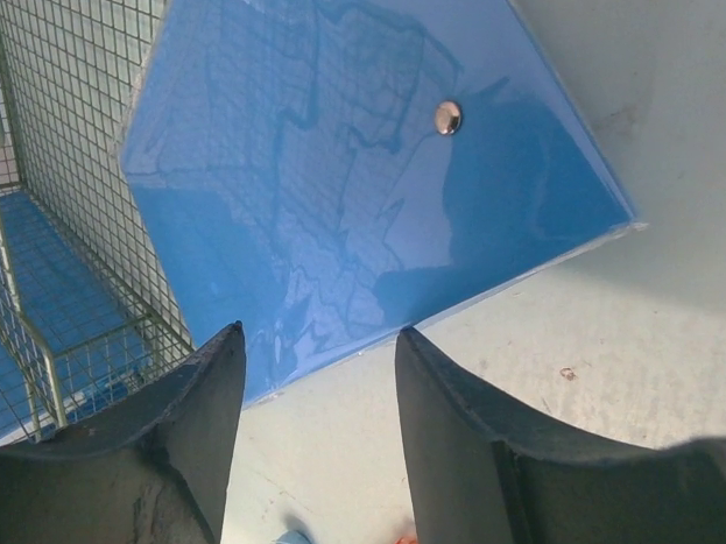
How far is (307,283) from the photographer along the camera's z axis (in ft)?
0.679

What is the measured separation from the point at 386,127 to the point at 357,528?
20.5 centimetres

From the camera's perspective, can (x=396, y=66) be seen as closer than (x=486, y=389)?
No

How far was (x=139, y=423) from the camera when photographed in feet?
0.240

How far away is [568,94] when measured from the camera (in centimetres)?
12.4

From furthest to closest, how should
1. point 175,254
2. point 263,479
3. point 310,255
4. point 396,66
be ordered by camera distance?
point 263,479, point 175,254, point 310,255, point 396,66

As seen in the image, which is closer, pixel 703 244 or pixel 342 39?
pixel 703 244

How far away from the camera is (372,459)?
0.229 m

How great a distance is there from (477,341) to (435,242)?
0.039 metres

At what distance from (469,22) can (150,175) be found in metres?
0.196

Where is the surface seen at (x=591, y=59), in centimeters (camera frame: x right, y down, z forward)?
(5.3, -5.0, 12.1)

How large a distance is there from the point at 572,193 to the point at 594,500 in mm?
93

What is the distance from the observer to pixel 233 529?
378mm

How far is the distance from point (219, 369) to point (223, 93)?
0.446 ft

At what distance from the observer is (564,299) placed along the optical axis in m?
0.145

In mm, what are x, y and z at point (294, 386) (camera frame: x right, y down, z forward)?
(-35, 57, 250)

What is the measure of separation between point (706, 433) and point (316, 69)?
15.1 centimetres

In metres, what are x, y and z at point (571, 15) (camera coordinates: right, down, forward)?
(0.049, -0.060, 0.121)

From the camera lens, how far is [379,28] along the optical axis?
142 millimetres

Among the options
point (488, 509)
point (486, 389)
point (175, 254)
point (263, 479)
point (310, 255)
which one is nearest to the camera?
point (488, 509)

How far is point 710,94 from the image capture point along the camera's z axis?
0.359 feet

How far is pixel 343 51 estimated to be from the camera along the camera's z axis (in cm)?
15.3

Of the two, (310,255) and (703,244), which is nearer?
(703,244)
